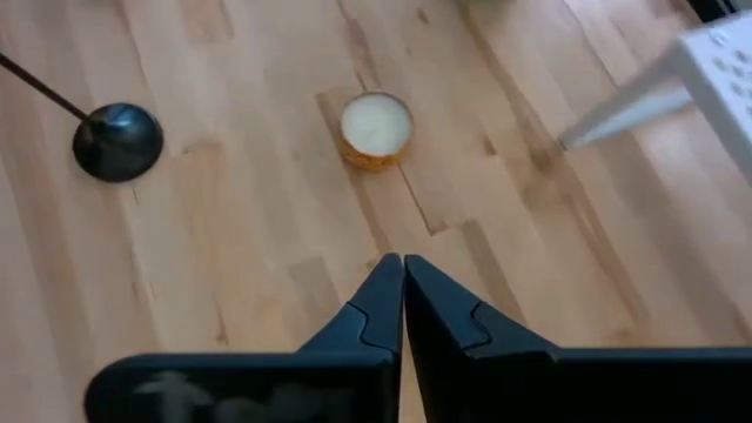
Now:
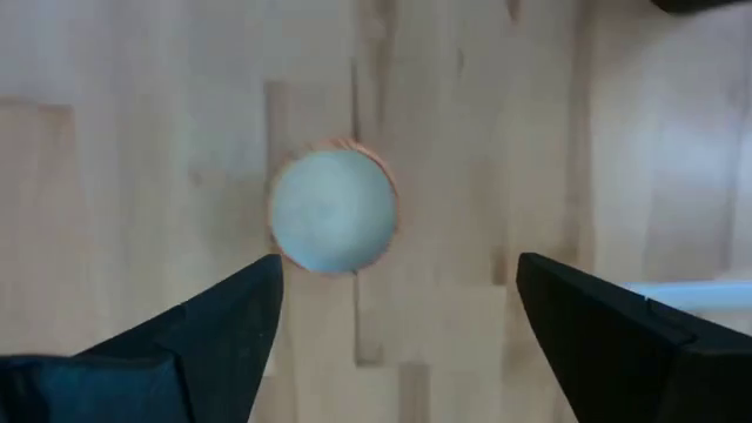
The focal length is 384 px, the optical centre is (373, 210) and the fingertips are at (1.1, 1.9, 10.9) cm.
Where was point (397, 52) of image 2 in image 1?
[376, 58]
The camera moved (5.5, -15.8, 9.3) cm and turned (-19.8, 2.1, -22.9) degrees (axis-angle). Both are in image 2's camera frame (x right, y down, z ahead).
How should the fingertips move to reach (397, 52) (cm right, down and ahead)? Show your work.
Match in image 1: (376, 58)
Lens distortion: small
Corrected for the turn = (376, 58) rotated by (19.8, -2.1, 22.9) degrees = (464, -109)
Shift in y = -109 − 52 = -161 px
Pixels from centre = -109 − 210 = -319 px
Depth = (focal length × move down − pixels from centre × move ahead) / shift = (384 × (-15.8) − (-319) × 9.3) / (-161) = (-6067.2 − (-2966.7)) / (-161) = -3100.5 / (-161) = 19.3 cm
Right of the camera = (x − centre x) × depth / focal length = (397 − 373) × 19.3 / 384 = 1.2 cm
Down from the camera = (y − centre y) × depth / focal length = (52 − 210) × 19.3 / 384 = -7.9 cm
From the fingertips = (right, down, depth) − fingertips = (1.2, -7.9, 19.3) − (1.1, 1.9, 10.9) = (0.1, -9.8, 8.4) cm
Between the fingers? no
